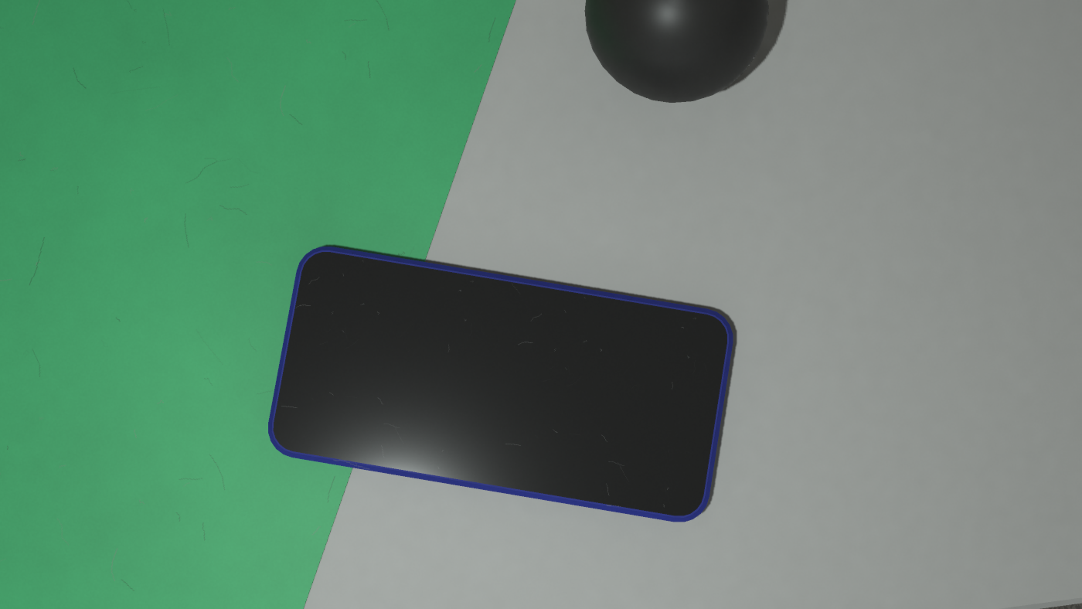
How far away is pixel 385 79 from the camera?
467 millimetres

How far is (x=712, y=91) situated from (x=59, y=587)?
25.8 cm

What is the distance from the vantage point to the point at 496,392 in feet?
1.472

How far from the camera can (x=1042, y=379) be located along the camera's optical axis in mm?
458

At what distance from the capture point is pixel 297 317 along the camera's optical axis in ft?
1.481

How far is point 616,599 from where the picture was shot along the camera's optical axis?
451mm

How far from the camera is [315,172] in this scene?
0.464 metres

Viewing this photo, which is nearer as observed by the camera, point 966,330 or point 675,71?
point 675,71

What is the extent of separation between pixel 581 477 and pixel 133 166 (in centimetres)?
17.8

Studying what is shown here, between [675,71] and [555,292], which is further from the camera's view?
[555,292]

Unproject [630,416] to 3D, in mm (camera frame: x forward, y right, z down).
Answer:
(448, 28, 35)

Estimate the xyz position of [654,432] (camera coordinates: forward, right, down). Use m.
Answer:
(0.447, 0.036, 0.040)

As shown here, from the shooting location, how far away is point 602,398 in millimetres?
448

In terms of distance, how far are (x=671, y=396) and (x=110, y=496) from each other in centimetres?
18.2

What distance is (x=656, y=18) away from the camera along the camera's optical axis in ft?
1.362

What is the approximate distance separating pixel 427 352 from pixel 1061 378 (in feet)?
0.670

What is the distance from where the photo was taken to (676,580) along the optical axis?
452 mm

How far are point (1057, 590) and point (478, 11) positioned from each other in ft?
0.867

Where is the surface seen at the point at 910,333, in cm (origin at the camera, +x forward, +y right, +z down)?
(45.9, 11.9, 0.9)

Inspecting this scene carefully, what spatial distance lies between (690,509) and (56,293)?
0.216m
